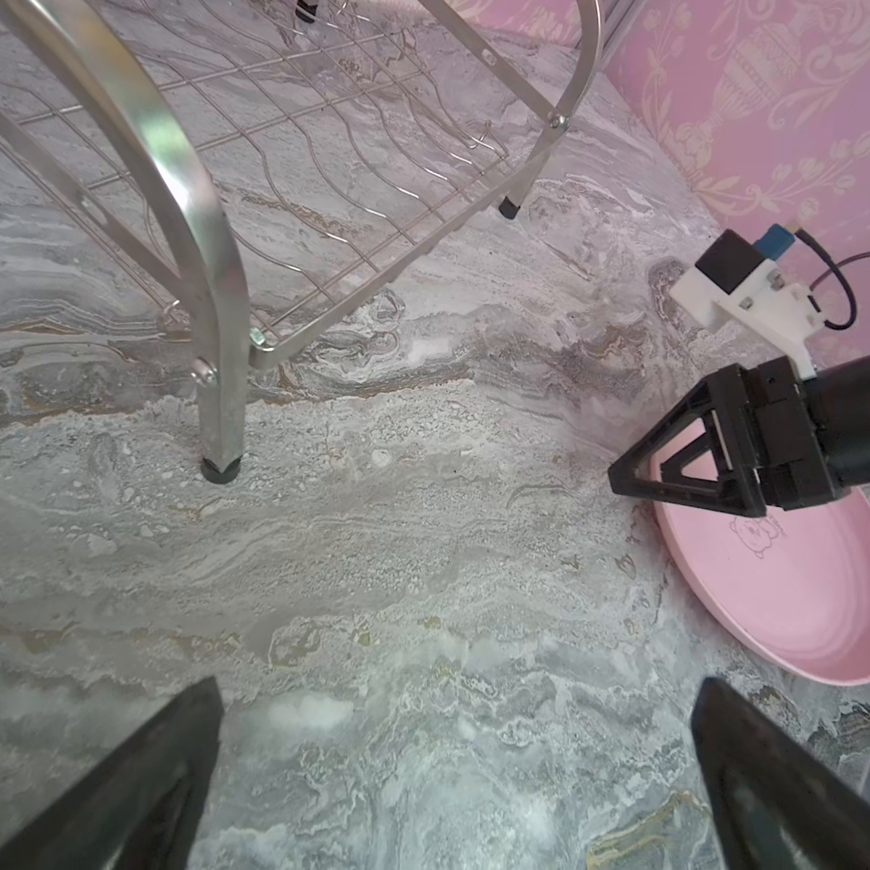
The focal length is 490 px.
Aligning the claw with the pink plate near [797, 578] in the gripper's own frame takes 26 cm to the right and 17 cm down.
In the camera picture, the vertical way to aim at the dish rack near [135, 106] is up.
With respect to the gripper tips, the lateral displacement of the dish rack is 7 cm to the left.
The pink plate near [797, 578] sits 37 cm from the gripper's fingertips.
